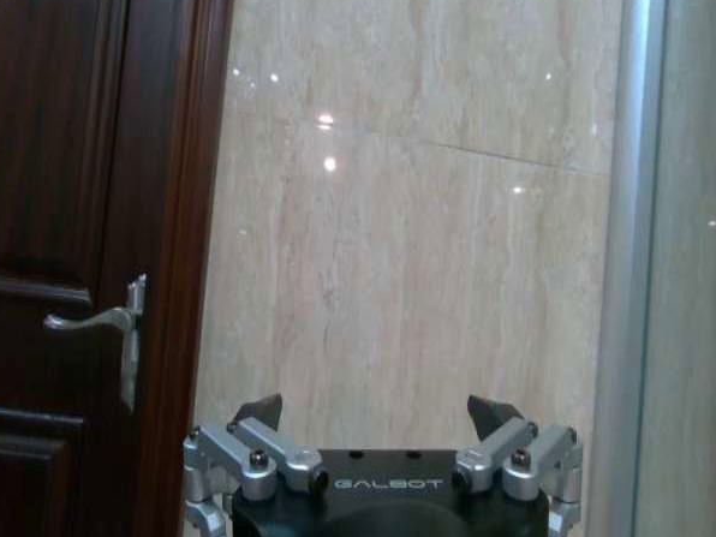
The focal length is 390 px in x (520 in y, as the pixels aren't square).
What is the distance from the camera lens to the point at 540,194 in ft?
1.736

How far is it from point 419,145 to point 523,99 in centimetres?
15.3

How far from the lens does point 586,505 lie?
0.532 metres

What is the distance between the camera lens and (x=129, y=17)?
0.597m

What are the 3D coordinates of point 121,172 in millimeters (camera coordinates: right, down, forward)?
(-361, -110, 589)

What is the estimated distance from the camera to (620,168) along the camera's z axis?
52.7 cm

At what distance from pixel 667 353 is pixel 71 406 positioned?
838 mm

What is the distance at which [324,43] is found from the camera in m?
0.513

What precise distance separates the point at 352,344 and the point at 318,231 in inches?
4.66

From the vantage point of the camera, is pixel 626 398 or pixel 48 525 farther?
pixel 48 525

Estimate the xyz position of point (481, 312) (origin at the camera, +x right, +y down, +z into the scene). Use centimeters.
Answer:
(16.5, 4.5, 51.7)

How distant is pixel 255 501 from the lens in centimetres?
12.3

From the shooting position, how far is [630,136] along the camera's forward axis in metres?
0.521

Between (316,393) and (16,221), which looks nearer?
(316,393)

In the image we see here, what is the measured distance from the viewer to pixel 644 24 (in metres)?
0.522

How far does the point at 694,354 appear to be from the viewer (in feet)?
1.723

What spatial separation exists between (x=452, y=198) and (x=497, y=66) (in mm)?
151

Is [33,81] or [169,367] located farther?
[33,81]

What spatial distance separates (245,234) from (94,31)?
0.368 meters

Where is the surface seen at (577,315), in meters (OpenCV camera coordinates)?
(0.300, 0.048, 0.528)

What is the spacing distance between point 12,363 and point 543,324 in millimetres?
771
